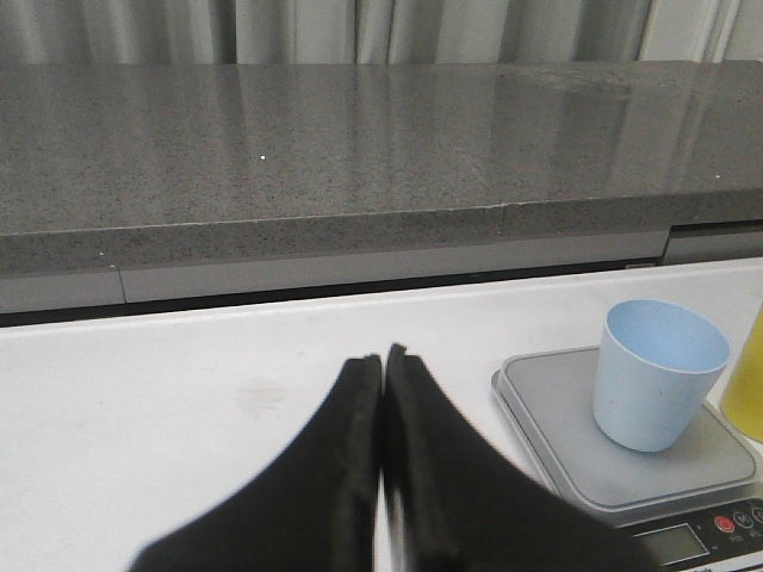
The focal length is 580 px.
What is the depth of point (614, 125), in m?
0.822
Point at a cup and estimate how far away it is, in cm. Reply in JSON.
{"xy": [663, 354], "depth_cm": 39.9}
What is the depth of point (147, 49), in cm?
102.6
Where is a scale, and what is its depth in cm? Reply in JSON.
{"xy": [687, 499], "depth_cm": 37.0}
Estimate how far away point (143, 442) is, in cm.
43.5
